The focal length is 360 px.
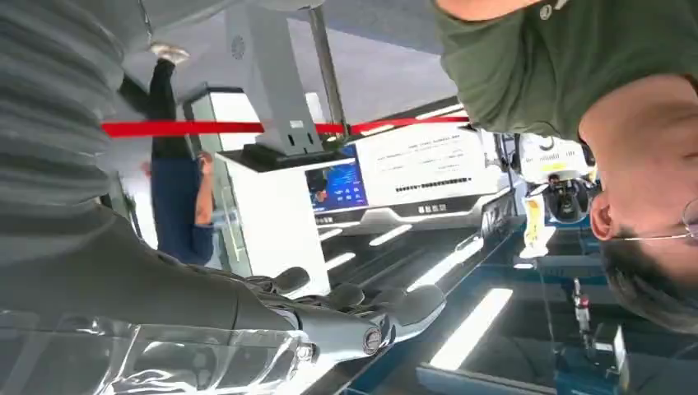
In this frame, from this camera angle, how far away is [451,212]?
24.702 feet

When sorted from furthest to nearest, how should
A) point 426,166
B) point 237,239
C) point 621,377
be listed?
point 426,166 → point 237,239 → point 621,377

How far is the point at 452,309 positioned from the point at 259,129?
284.2 cm

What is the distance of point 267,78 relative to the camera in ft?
4.506

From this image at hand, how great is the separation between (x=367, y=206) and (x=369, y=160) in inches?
44.19

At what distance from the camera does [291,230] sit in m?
3.826

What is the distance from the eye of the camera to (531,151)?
171.4 cm

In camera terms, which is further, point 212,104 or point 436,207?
point 436,207

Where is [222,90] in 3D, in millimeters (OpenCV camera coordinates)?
(-1220, -1063, 3420)

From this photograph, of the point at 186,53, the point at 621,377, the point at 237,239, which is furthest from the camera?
the point at 237,239

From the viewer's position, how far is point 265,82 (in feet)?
4.472

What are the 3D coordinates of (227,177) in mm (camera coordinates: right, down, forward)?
(-1146, -217, 3352)

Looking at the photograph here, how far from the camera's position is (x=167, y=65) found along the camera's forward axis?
8.808 ft

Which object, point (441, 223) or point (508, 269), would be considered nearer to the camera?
point (508, 269)

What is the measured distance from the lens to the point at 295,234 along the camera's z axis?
3863 millimetres

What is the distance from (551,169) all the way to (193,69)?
2.746 m

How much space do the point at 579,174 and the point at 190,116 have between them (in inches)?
135.88

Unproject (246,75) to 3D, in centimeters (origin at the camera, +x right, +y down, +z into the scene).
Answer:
(-41.0, -49.9, 141.7)

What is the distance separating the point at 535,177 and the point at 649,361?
197.9cm

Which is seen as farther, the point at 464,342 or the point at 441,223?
the point at 441,223

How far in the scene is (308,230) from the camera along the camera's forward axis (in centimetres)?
401.2

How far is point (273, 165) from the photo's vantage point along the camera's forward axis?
4.236 feet

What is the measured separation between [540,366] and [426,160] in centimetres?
534.0
